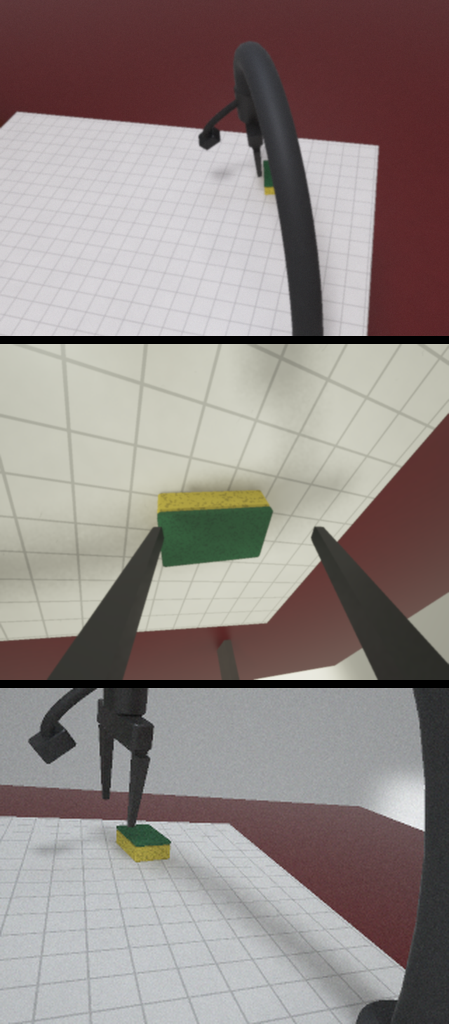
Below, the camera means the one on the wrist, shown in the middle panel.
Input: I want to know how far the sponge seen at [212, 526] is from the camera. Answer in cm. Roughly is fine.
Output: Around 16 cm.
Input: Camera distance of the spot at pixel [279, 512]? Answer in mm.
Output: 210 mm from the camera.
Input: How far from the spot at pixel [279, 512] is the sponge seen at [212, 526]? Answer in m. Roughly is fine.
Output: Approximately 0.08 m.
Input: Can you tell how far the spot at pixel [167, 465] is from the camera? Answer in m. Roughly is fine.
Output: About 0.16 m from the camera.
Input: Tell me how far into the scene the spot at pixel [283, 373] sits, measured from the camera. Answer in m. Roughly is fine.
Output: Roughly 0.13 m.
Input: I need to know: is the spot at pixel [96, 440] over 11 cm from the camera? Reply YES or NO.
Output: YES.
